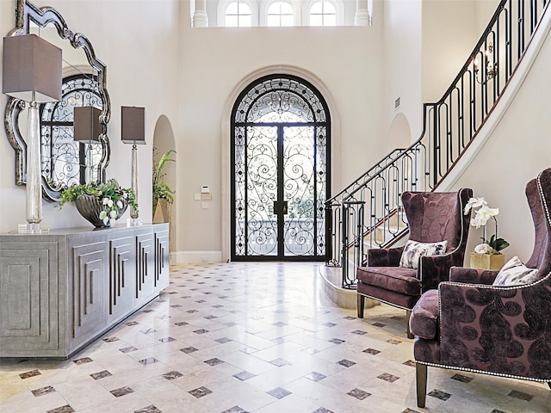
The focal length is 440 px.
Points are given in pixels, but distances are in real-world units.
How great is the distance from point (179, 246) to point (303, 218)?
2.43m

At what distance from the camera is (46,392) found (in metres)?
2.48

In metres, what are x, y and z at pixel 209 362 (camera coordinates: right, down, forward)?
(-0.45, 1.07, 2.99)

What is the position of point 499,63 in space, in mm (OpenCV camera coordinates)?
(3237, -2069, 6312)

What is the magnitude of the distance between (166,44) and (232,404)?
6.72 metres

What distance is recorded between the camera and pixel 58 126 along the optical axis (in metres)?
3.88

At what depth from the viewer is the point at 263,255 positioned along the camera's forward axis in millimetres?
8367

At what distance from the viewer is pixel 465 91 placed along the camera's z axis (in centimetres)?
640

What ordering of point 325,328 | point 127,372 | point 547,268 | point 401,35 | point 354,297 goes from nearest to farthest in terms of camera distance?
1. point 547,268
2. point 127,372
3. point 325,328
4. point 354,297
5. point 401,35

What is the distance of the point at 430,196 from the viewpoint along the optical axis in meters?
4.25

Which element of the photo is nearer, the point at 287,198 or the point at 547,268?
the point at 547,268

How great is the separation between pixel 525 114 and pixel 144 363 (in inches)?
139

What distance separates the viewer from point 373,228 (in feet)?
19.2

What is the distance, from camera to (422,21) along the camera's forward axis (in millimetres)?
6375

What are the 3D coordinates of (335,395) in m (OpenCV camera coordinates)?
(0.34, 1.07, 2.47)

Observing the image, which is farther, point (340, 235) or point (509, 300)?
point (340, 235)

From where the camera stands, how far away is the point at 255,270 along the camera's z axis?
721 centimetres

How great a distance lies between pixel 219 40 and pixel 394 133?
3.78m

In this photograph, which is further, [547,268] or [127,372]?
[127,372]

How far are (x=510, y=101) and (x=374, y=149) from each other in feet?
14.9

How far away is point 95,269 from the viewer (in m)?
3.30

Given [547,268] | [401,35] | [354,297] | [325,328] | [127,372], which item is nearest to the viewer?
[547,268]

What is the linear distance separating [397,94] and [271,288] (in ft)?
13.5
